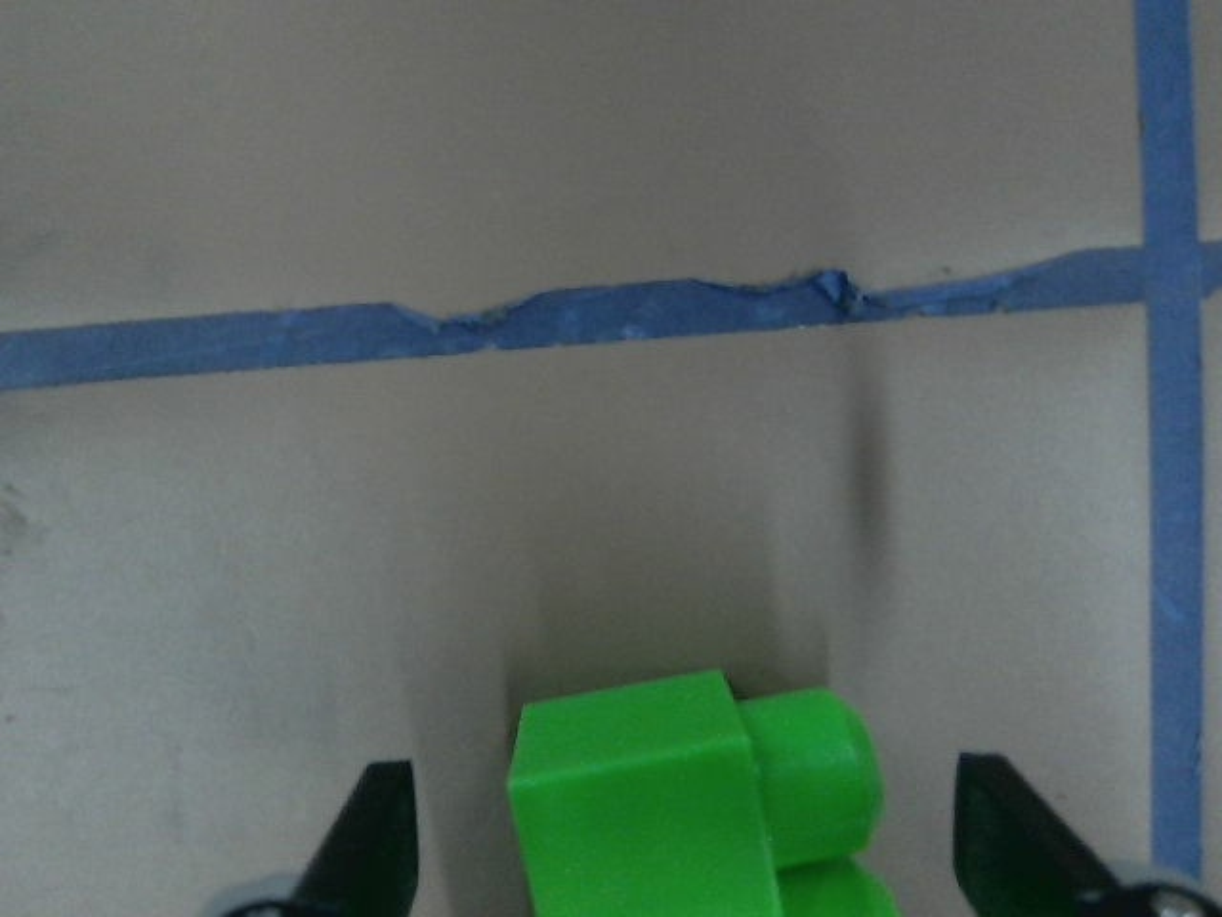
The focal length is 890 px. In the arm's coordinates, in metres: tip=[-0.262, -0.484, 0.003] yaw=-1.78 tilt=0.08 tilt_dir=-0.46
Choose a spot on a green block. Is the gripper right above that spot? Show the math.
Green block: pixel (631, 803)
Where the gripper would land: (680, 778)
Gap right in the picture ~ -0.010 m
Gap up in the picture ~ 0.007 m (measured in the arm's xy plane; from this camera angle, the point appears below the landing spot)
Picture right, in the arm's axes = (cos(yaw), sin(yaw)) = (cos(-1.78), sin(-1.78)) = (-0.208, -0.978)
Picture up, in the arm's axes = (-sin(yaw), cos(yaw)) = (0.978, -0.208)
Move = gap right * picture right + gap up * picture up = -0.010 * (-0.208, -0.978) + 0.007 * (0.978, -0.208) = (0.009, 0.008) m
Target = tip + move = (-0.262, -0.484) + (0.009, 0.008) = (-0.253, -0.476) m
Distance to move = sqrt(0.009**2 + 0.008**2) = 0.012 m
Lined up (within 0.02 m)? 0.012 < 0.02, so yes
